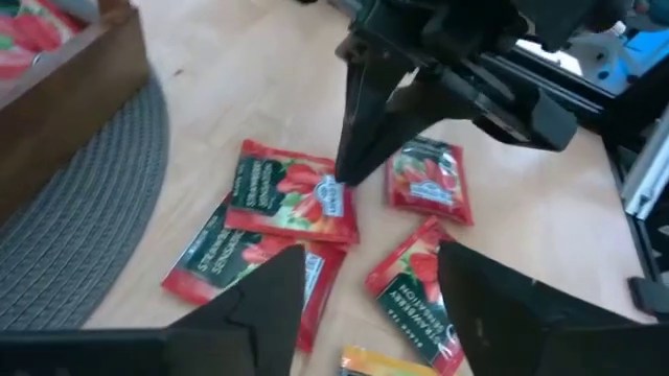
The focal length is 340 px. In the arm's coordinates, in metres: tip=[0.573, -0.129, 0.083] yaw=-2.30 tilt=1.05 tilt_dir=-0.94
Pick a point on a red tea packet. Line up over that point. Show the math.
Red tea packet: at (425, 181)
Going straight down, the gripper lands at: (306, 319)
Offset right in the picture ≈ 0.079 m
Offset up in the picture ≈ 0.102 m
Picture right, in the arm's axes = (cos(yaw), sin(yaw)) = (cos(-2.30), sin(-2.30)) = (-0.666, -0.746)
Picture up, in the arm's axes = (-sin(yaw), cos(yaw)) = (0.746, -0.666)
Move = offset right × picture right + offset up × picture up = 0.079 × (-0.666, -0.746) + 0.102 × (0.746, -0.666) = (0.023, -0.127) m
Target = tip + move = (0.573, -0.129) + (0.023, -0.127) = (0.596, -0.256) m
Length of the move = √(0.023² + (-0.127)²) = 0.129 m
Lined up to begin with (within 0.02 m)? 0.129 ≥ 0.02, so no
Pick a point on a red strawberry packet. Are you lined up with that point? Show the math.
Red strawberry packet: at (289, 203)
Going straight down, the gripper lands at: (306, 319)
Offset right in the picture ≈ -0.015 m
Offset up in the picture ≈ 0.065 m
Picture right, in the arm's axes = (cos(yaw), sin(yaw)) = (cos(-2.30), sin(-2.30)) = (-0.666, -0.746)
Picture up, in the arm's axes = (-sin(yaw), cos(yaw)) = (0.746, -0.666)
Move = offset right × picture right + offset up × picture up = -0.015 × (-0.666, -0.746) + 0.065 × (0.746, -0.666) = (0.058, -0.032) m
Target = tip + move = (0.573, -0.129) + (0.058, -0.032) = (0.631, -0.161) m
Length of the move = √(0.058² + (-0.032)²) = 0.066 m
Lined up (within 0.02 m)? 0.066 ≥ 0.02, so no
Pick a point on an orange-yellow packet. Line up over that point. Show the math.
Orange-yellow packet: at (356, 359)
Going straight down, the gripper lands at: (306, 319)
Offset right in the picture ≈ 0.027 m
Offset up in the picture ≈ -0.016 m
Picture right, in the arm's axes = (cos(yaw), sin(yaw)) = (cos(-2.30), sin(-2.30)) = (-0.666, -0.746)
Picture up, in the arm's axes = (-sin(yaw), cos(yaw)) = (0.746, -0.666)
Move = offset right × picture right + offset up × picture up = 0.027 × (-0.666, -0.746) + (-0.016) × (0.746, -0.666) = (-0.030, -0.009) m
Target = tip + move = (0.573, -0.129) + (-0.030, -0.009) = (0.543, -0.138) m
Length of the move = √((-0.030)² + (-0.009)²) = 0.031 m
Lined up to begin with (within 0.02 m)? 0.031 ≥ 0.02, so no
